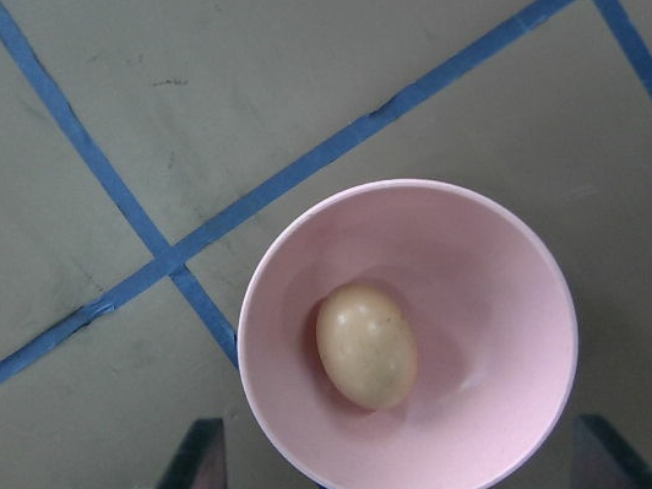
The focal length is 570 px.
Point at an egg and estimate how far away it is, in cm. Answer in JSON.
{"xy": [368, 346], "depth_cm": 24.6}
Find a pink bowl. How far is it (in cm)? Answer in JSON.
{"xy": [531, 299], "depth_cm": 23.7}
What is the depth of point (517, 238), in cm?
22.3
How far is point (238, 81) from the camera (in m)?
0.27
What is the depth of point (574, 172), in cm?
26.9
